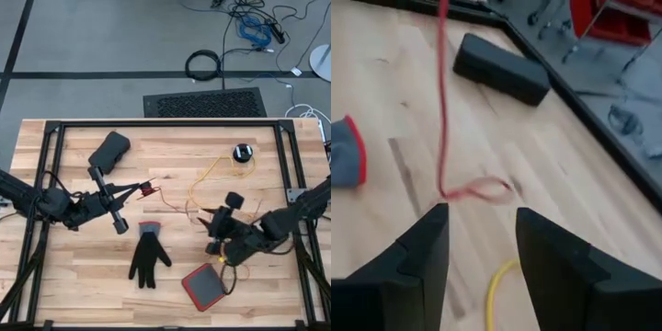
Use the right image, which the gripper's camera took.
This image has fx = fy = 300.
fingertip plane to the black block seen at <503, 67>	0.391 m
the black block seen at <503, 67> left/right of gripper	right
